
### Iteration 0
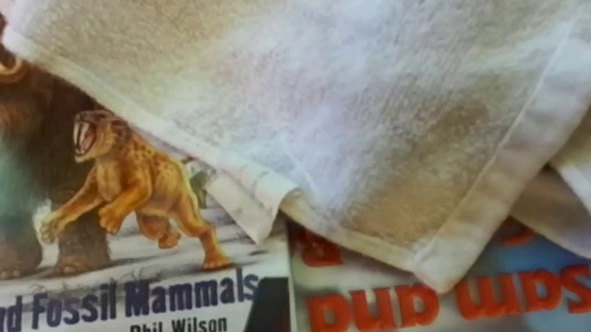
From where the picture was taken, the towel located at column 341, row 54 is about 185 millimeters away.
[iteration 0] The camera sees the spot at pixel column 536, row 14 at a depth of 176 millimeters.

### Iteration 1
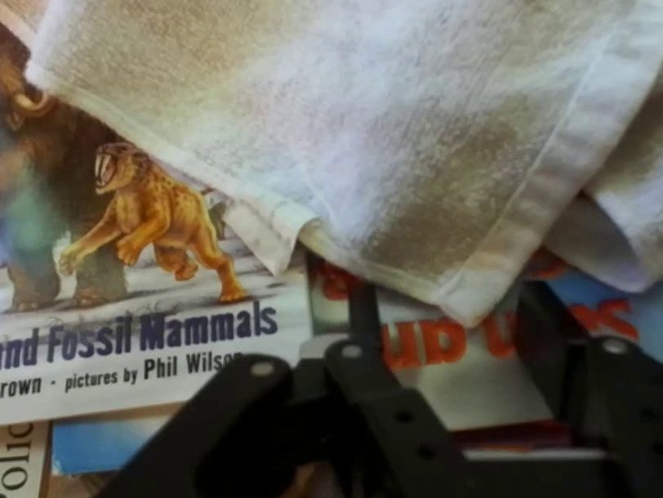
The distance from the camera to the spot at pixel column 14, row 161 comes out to 188 millimeters.
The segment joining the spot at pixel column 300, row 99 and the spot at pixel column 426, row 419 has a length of 106 millimeters.
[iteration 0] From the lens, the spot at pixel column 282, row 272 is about 176 millimeters away.
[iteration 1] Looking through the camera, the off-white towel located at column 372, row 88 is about 161 millimeters away.
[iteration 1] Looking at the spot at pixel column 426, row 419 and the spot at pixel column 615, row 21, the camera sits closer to the spot at pixel column 426, row 419.
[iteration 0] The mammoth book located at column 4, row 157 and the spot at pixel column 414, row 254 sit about 127 millimeters from each other.
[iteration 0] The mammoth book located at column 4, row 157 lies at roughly 201 millimeters from the camera.
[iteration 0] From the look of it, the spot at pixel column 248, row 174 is 181 millimeters from the camera.
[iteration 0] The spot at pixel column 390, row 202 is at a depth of 173 millimeters.
